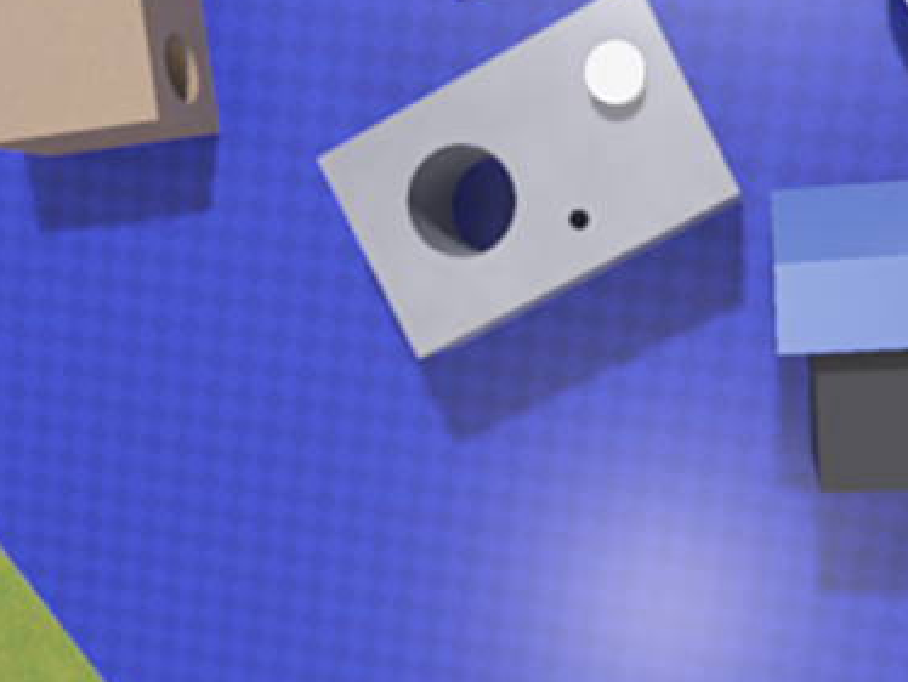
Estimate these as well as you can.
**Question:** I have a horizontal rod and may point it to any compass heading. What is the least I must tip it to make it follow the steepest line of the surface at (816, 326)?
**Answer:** 16°

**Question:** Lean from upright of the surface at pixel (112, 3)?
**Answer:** 90°

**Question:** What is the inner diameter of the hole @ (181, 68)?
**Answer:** 0.026 m

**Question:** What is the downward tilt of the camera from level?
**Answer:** 75°

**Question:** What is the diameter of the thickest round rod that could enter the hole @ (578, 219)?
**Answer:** 0.007 m

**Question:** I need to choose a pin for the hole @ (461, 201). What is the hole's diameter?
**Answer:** 0.039 m

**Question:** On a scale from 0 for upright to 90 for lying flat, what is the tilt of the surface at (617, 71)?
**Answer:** 90°

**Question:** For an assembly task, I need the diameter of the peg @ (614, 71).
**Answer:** 0.019 m

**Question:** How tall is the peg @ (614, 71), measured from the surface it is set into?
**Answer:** 0.009 m

